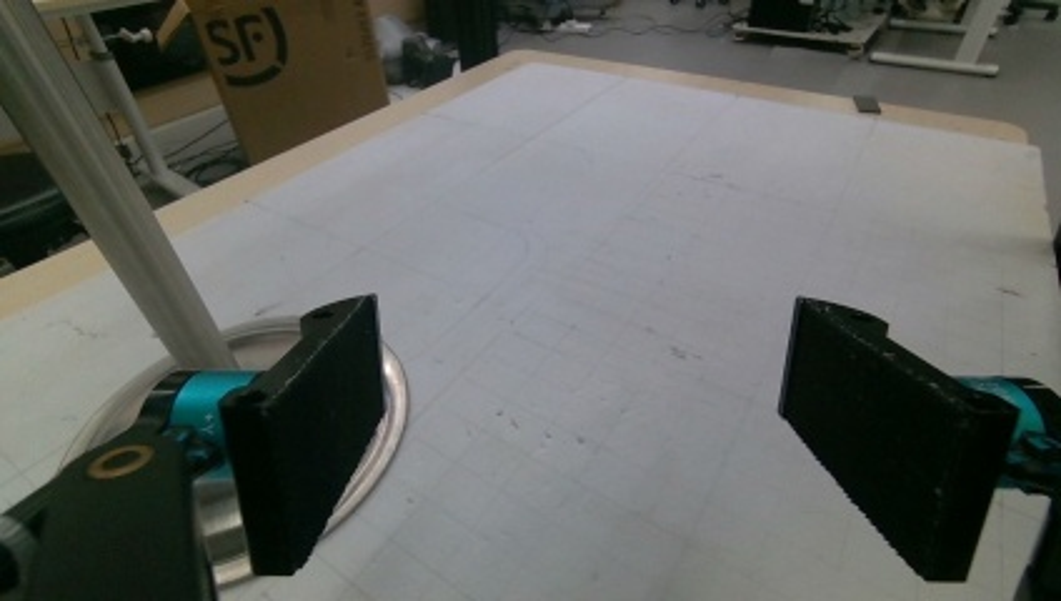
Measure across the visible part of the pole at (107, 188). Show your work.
Actual span: about 1.9 cm
Endpoints: (73, 208), (129, 176)
Apparent span = sqrt((129 - 73)^2 + (208 - 176)^2) = 64 px
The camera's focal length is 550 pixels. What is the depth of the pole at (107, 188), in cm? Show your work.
Distance from the camera = focal length * actual span / apparent span = 550 * 1.9 / 64 = 16.3 cm
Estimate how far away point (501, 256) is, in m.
0.350
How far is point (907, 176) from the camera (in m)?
0.415
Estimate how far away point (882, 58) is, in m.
2.670
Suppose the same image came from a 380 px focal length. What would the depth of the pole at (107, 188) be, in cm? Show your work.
Distance from the camera = focal length * actual span / apparent span = 380 * 1.9 / 64 = 11.3 cm
